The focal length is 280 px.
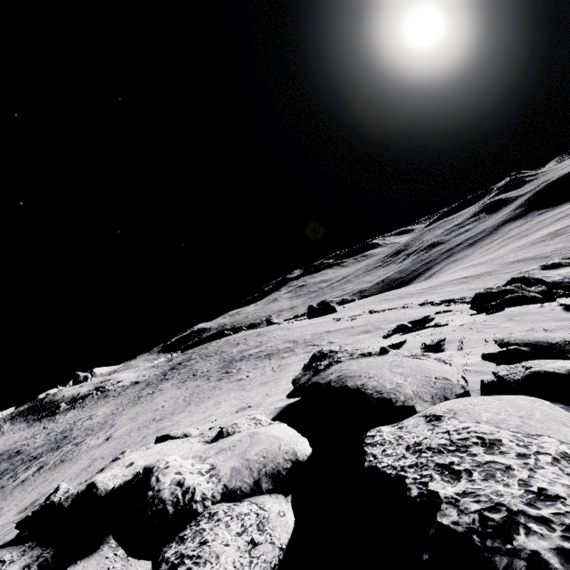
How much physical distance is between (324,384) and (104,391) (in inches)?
2511

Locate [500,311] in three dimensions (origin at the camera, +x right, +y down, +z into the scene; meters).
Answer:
(6.86, 0.83, 9.05)

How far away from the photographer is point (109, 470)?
2078 millimetres

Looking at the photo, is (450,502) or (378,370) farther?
(378,370)

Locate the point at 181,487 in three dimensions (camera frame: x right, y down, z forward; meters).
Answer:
(-0.58, 1.13, 1.59)

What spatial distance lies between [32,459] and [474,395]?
3255 cm

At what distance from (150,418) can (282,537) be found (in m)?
19.1

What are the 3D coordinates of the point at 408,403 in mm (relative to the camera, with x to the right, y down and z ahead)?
(1010, 974, 2334)

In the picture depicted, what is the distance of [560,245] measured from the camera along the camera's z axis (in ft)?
160

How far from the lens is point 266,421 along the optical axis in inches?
105

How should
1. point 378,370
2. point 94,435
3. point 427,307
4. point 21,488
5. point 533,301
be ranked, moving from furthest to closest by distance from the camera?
1. point 427,307
2. point 94,435
3. point 21,488
4. point 533,301
5. point 378,370

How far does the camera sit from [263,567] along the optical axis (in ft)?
3.92

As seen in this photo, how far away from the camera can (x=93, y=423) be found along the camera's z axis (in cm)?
2784

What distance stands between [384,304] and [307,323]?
549 inches

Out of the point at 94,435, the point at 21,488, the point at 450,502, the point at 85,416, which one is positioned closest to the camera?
the point at 450,502

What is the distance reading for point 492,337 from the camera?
6.95m

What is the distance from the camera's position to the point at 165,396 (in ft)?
77.3

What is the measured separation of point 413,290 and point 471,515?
190 ft

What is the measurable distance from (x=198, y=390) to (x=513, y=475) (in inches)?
831

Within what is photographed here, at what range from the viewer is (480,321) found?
8.46 meters

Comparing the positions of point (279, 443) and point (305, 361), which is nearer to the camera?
point (279, 443)

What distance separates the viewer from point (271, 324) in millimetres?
61562
